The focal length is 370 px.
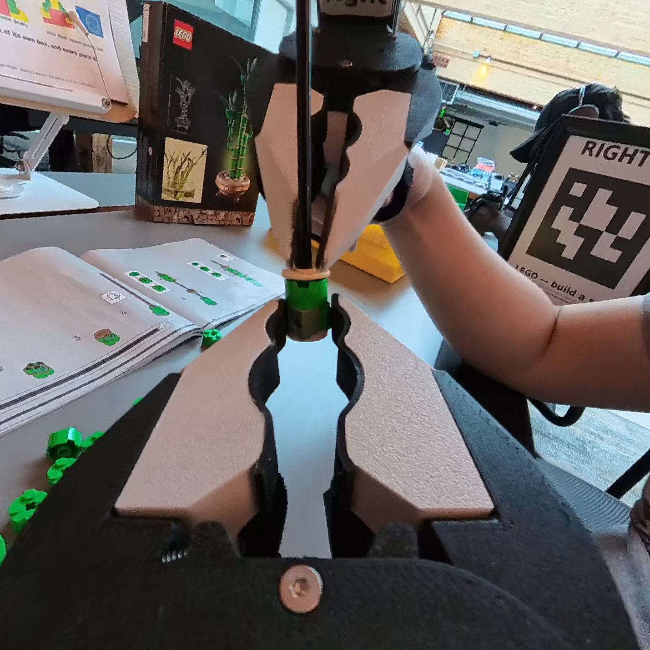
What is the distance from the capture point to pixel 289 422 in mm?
276

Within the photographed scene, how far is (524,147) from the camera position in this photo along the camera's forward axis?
47.16 inches

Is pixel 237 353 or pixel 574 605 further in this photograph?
pixel 237 353

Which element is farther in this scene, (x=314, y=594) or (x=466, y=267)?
(x=466, y=267)

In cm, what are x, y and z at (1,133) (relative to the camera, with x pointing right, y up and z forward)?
(-140.1, 82.5, 154.7)

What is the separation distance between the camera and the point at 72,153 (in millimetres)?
2345

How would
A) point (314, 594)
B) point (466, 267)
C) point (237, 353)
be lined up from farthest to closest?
1. point (466, 267)
2. point (237, 353)
3. point (314, 594)

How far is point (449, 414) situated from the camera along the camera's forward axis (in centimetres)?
8.3

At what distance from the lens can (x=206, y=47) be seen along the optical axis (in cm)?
48.3

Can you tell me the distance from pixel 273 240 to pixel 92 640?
2.104 ft

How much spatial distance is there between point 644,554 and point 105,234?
60.3cm

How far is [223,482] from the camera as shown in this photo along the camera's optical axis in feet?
0.218

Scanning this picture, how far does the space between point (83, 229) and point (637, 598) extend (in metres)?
0.614

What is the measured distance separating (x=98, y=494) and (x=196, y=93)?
57.2 centimetres

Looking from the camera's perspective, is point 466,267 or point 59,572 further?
point 466,267

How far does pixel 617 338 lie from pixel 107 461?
1.284 feet

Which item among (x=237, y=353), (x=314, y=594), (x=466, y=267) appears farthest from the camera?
(x=466, y=267)

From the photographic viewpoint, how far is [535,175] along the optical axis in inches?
26.11

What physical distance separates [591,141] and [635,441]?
2012mm

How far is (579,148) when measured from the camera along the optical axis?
613mm

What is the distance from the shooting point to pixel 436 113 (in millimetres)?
166

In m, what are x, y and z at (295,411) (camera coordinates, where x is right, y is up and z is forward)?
(-0.024, -0.069, 0.289)

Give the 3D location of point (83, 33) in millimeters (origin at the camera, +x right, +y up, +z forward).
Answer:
(-290, 345, 434)
